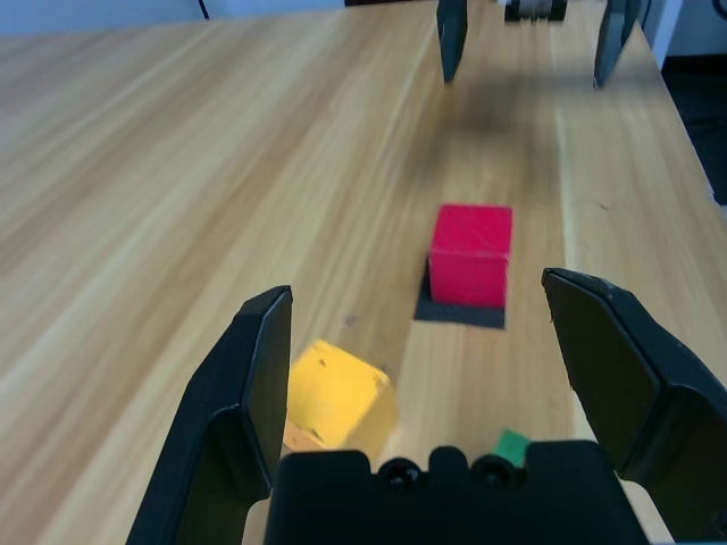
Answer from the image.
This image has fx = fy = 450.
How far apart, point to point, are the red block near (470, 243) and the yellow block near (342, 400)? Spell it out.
Eleven centimetres

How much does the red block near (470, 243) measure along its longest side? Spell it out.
Five centimetres

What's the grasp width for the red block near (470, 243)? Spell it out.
Four centimetres

